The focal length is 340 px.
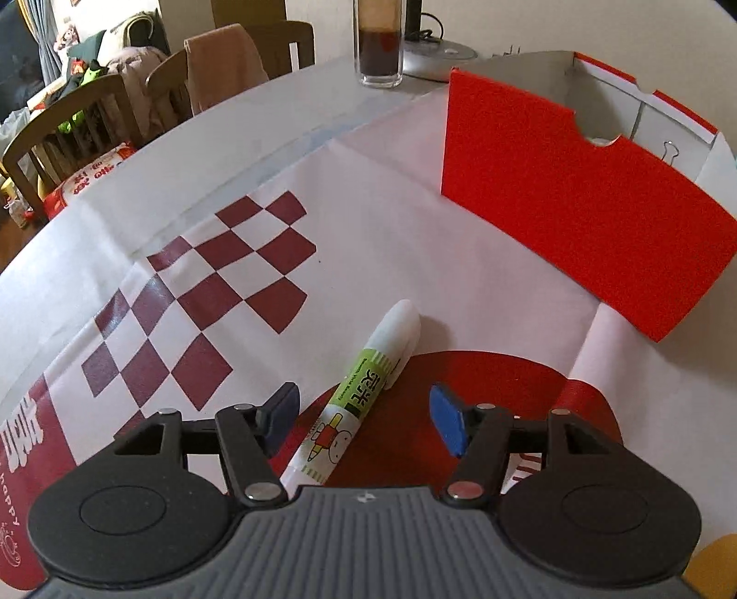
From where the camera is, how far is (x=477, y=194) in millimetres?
234

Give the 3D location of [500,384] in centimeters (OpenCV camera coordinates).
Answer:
(7.5, 4.3, 17.8)

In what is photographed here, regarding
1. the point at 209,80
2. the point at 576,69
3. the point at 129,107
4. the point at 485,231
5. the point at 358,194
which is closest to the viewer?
the point at 485,231

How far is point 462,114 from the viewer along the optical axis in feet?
0.643

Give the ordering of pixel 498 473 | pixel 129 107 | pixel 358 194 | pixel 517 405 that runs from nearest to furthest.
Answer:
pixel 498 473
pixel 517 405
pixel 358 194
pixel 129 107

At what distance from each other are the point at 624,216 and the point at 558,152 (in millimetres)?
54

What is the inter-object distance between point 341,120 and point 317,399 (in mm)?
297

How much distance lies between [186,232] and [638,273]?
1.035 feet

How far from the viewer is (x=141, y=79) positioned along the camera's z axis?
41.12 inches

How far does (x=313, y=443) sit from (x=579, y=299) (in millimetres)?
194

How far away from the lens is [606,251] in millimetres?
176

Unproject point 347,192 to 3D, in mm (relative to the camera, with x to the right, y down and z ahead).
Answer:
(-14, -90, 263)

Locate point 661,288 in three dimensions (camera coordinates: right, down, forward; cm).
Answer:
(18.0, -1.2, 15.2)

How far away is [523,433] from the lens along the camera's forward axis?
8.7 centimetres

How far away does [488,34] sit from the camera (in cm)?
50.1

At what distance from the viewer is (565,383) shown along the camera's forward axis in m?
0.175

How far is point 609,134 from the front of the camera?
1.023 ft

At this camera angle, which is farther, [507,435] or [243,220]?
[243,220]

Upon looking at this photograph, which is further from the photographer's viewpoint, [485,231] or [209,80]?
[209,80]

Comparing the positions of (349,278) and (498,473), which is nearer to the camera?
(498,473)

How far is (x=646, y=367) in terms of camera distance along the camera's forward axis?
0.174 metres

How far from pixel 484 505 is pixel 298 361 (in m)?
0.139

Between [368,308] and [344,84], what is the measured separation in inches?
14.07
